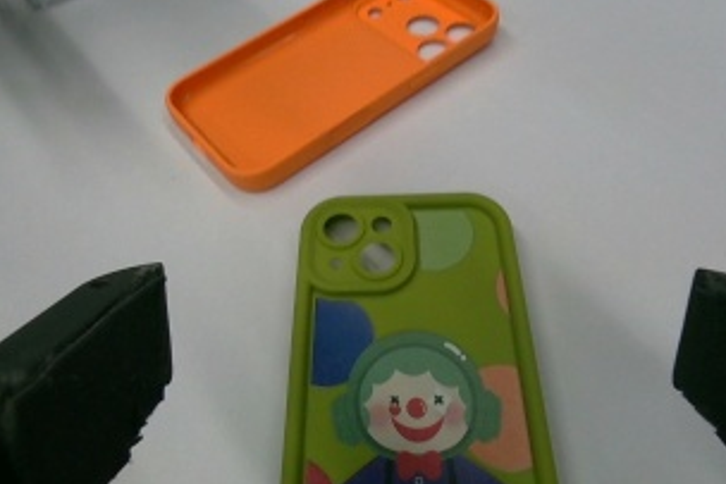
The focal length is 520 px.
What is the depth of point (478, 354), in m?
0.160
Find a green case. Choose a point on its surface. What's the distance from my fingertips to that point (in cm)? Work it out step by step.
Where the fingertips would meet: at (410, 270), depth ≈ 11.2 cm
Green case: at (416, 435), depth ≈ 14.8 cm
Ahead = object depth - fingertip depth = 14.8 - 11.2 = 3.6 cm
Right of the fingertips ≈ 0.5 cm
Down from the fingertips ≈ 4.9 cm
Straight-line distance = √(ahead² + right² + down²) = √(3.6² + 0.5² + 4.9²) = 6.1 cm
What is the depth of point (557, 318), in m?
0.176
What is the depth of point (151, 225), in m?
0.206
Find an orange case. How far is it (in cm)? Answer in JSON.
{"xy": [271, 106], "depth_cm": 23.6}
